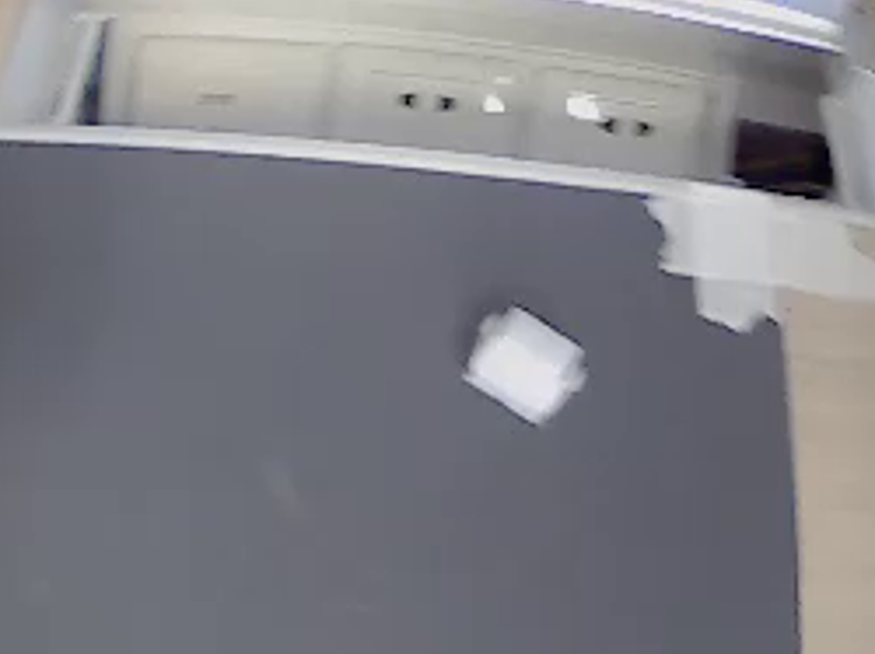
the tiny white cube-shaped plastic terminal at <523, 361> measured width	3.0 cm
the tiny white cube-shaped plastic terminal at <523, 361> camera range	28.9 cm
